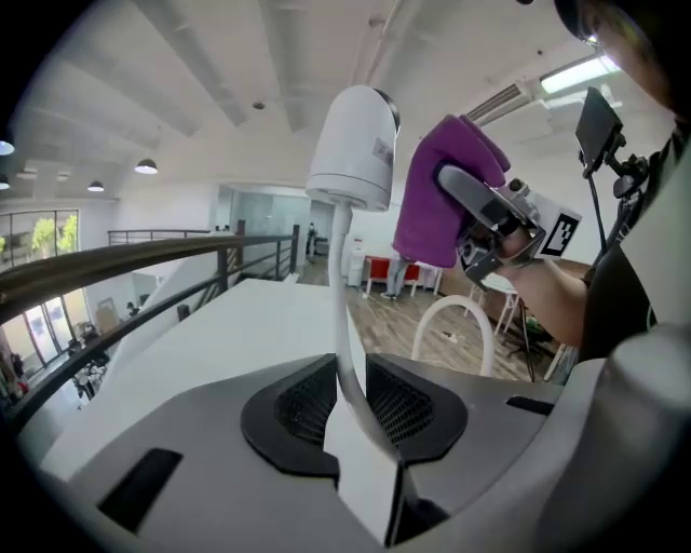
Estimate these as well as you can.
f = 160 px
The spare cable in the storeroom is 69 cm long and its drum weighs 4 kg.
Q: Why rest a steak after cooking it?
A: Resting helps the meat hold on to its juices when it is cut.
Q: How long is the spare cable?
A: 69 cm
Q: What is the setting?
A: It is a bright indoor space on an upper level with railings and a wood-look floor.
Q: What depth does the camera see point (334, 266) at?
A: About 0.14 m.
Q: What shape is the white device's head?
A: a rounded cylinder
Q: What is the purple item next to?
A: a metal gripper-like device
